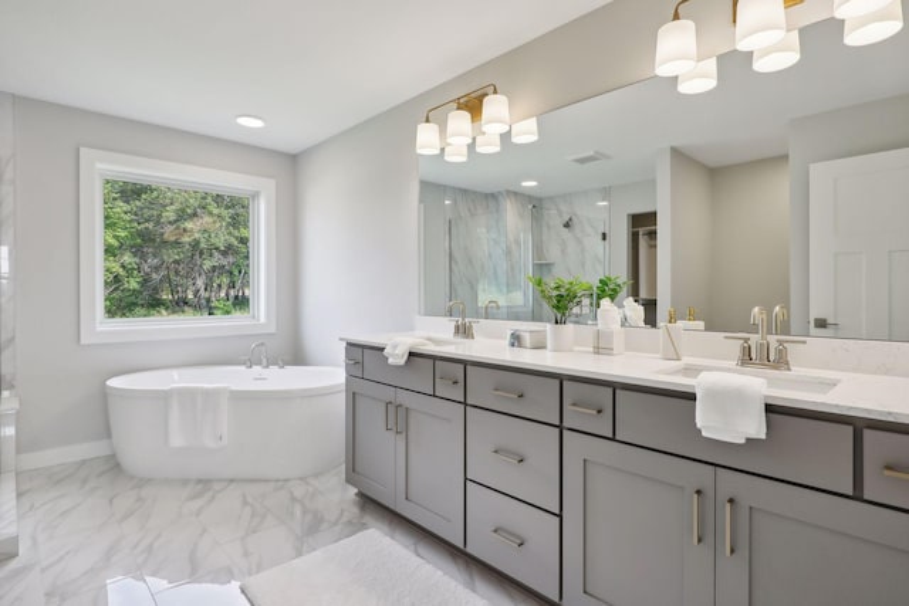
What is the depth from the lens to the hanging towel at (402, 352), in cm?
225.8
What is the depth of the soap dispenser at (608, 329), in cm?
201.8
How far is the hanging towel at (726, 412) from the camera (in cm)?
123.3
